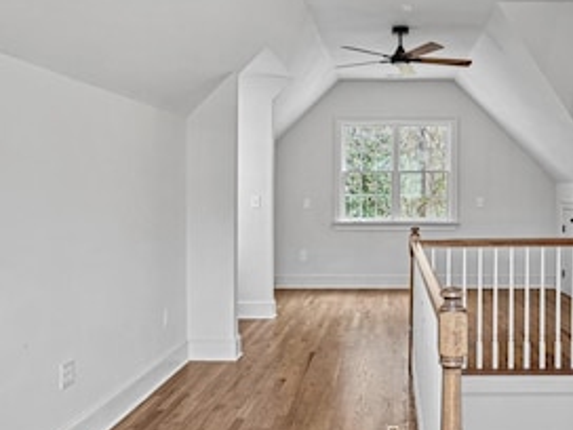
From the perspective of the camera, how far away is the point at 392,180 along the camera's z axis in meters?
9.80

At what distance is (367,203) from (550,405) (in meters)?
5.59

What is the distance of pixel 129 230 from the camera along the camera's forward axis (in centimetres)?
501

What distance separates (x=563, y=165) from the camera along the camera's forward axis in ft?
25.8

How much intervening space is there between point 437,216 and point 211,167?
14.4 feet

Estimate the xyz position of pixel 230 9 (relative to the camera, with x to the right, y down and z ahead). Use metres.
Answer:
(-0.33, -1.24, 4.60)

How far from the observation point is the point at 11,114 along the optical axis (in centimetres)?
352

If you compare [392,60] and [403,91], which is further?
[403,91]

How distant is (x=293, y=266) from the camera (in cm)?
1000

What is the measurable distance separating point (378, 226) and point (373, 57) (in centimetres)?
246

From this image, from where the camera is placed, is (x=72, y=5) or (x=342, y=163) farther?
(x=342, y=163)

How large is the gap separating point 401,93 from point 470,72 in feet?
4.89

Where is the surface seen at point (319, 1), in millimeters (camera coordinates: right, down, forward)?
(255, -1627, 5696)

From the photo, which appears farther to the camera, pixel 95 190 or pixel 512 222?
pixel 512 222

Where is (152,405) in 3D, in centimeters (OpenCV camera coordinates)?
(-84, 122, 516)

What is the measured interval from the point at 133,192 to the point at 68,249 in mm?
993

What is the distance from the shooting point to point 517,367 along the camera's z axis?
4.54m

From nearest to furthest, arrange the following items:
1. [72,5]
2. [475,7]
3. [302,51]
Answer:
[72,5] → [475,7] → [302,51]

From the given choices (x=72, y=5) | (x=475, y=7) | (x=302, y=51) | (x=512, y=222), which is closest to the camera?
(x=72, y=5)

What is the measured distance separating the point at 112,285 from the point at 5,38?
1.86m

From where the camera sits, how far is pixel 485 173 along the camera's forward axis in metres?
9.55

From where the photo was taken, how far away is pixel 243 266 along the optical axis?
26.8ft

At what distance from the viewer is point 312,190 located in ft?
32.5
